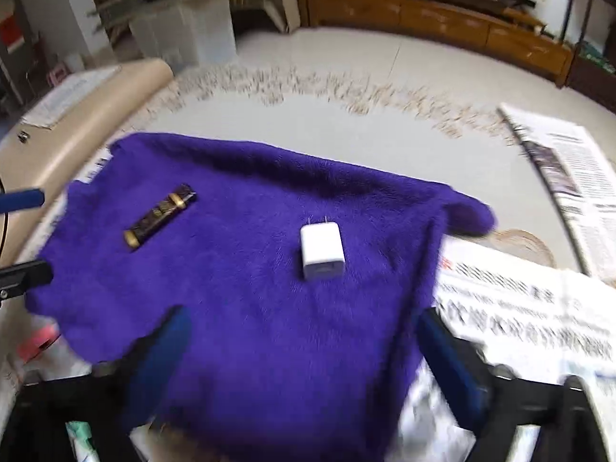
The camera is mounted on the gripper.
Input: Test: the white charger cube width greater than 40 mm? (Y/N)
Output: N.
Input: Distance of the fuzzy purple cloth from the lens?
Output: 203 mm.
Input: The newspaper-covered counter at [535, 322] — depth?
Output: 163 mm.
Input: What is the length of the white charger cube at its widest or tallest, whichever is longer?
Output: 37 mm.
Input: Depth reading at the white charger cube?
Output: 184 mm.
